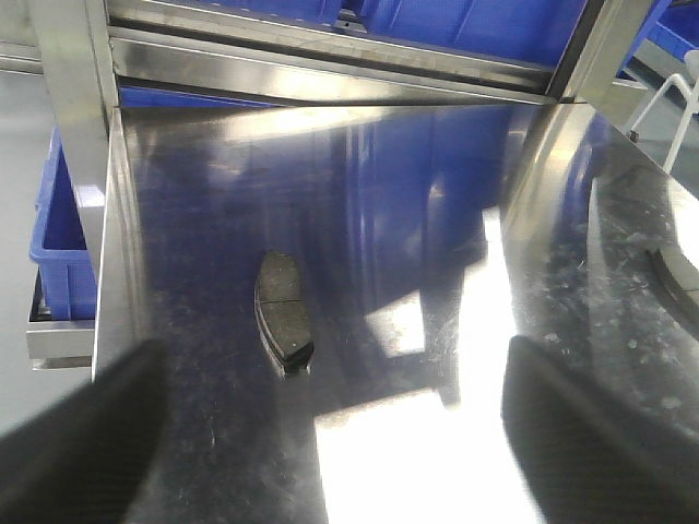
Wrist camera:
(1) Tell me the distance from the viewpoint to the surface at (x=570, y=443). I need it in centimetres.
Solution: 9.3 cm
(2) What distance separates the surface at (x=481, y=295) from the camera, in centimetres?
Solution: 45.1 cm
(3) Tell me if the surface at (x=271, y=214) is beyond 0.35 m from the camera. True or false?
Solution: true
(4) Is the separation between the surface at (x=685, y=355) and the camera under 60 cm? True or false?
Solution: true
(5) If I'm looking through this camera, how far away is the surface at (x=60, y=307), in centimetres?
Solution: 88.2 cm
